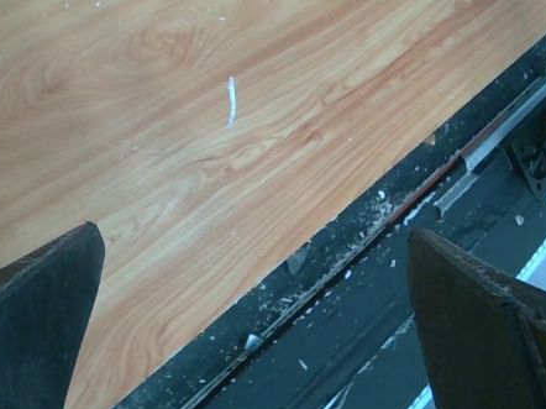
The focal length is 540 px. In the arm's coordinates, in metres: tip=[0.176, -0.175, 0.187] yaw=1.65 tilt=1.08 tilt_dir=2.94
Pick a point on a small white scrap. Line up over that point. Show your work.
Small white scrap: at (234, 113)
Going straight down, the gripper lands at: (108, 234)
Error right in the image ~ 0.080 m
Error up in the image ~ 0.082 m
Image right, in the arm's axes = (cos(yaw), sin(yaw)) = (cos(1.65), sin(1.65)) = (-0.079, 0.997)
Image up, in the arm's axes = (-sin(yaw), cos(yaw)) = (-0.997, -0.079)
Move = error right * image right + error up * image up = 0.080 * (-0.079, 0.997) + 0.082 * (-0.997, -0.079) = (-0.088, 0.073) m
New position = tip + move = (0.176, -0.175) + (-0.088, 0.073) = (0.088, -0.102) m
Distance to move = sqrt((-0.088)**2 + 0.073**2) = 0.114 m
Lined up to begin with (within 0.02 m)? 0.114 >= 0.02, so no
